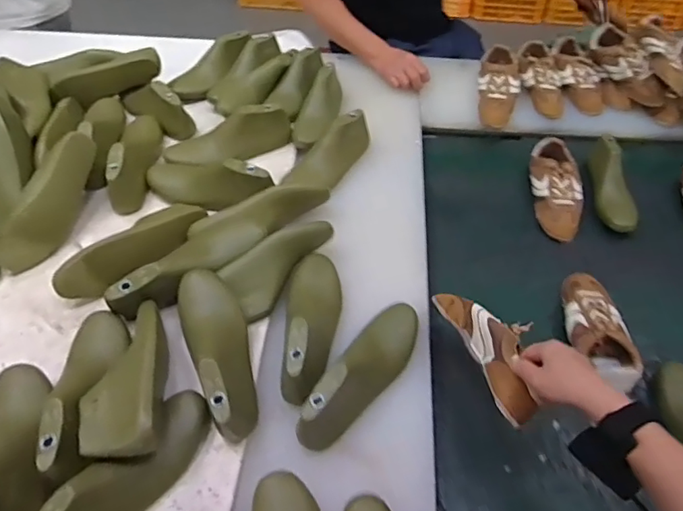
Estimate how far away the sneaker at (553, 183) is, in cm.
101.9
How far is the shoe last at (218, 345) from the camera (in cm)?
67.4
